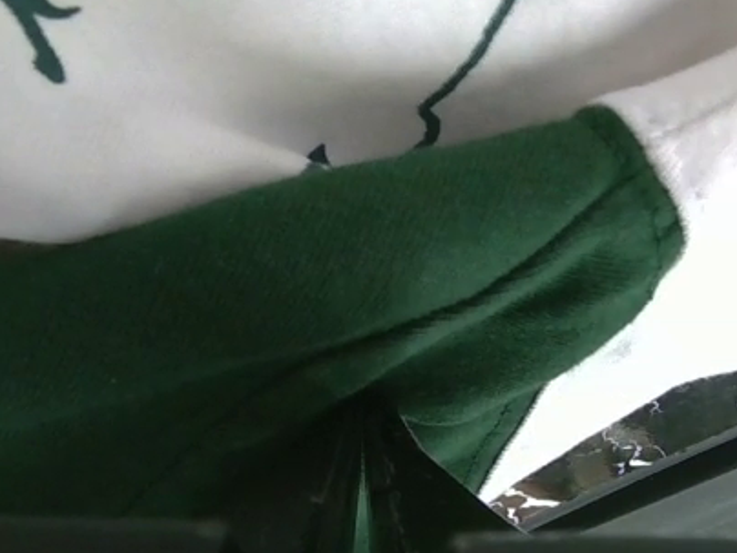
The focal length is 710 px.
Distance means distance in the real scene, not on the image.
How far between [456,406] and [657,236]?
4.6cm

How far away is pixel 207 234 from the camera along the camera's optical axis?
0.088 meters

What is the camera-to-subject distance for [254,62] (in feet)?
0.274

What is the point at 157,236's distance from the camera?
8.9 cm

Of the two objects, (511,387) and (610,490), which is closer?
(511,387)

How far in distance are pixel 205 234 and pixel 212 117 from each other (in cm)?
1.4

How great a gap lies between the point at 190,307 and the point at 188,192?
1.5 cm

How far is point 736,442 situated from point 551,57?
20.6 cm

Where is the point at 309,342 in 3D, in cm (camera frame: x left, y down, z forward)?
(0.8, 0.9, 9.5)

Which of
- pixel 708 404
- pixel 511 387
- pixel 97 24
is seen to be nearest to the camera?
pixel 97 24

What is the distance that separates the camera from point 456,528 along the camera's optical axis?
0.247 ft

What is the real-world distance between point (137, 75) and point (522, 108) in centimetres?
5.1

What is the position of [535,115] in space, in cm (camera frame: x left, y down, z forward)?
(-2.4, -2.3, 10.1)

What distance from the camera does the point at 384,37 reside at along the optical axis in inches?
3.37

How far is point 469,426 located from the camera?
14.1 cm

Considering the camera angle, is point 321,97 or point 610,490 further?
point 610,490

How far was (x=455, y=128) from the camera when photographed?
0.100 meters

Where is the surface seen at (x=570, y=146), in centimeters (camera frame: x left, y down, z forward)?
(-2.5, -1.6, 9.0)

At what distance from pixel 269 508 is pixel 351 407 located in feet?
0.122

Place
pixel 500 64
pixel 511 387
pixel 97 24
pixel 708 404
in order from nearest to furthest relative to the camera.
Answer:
pixel 97 24
pixel 500 64
pixel 511 387
pixel 708 404

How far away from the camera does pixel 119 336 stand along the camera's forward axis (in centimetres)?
9.0

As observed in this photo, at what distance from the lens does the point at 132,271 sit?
89 mm

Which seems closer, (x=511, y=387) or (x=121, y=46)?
(x=121, y=46)
